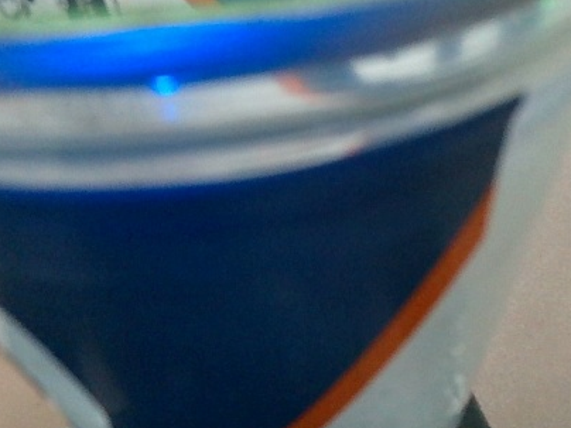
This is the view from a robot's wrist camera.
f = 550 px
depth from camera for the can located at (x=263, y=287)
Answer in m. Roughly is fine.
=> 0.10 m
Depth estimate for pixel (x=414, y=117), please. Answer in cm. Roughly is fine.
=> 13 cm
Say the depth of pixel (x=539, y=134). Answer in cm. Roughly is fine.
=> 27 cm
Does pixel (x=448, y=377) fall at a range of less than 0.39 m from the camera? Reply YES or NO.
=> YES
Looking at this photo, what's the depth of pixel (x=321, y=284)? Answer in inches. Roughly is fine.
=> 4 in
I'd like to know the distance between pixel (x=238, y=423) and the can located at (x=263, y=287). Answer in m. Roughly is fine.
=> 0.03 m
